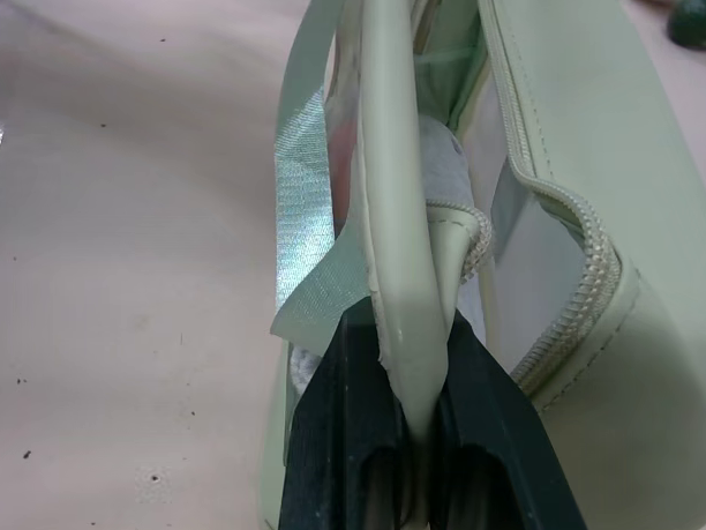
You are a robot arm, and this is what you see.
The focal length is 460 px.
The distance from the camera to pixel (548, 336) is 8 centimeters.
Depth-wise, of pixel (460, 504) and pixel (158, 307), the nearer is pixel (460, 504).
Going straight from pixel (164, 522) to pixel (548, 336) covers 16 centimeters.
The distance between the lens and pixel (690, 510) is 8 centimeters.
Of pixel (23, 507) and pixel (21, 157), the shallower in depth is pixel (23, 507).
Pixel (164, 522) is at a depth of 16 centimeters.
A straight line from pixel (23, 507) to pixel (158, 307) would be 9 centimeters long.
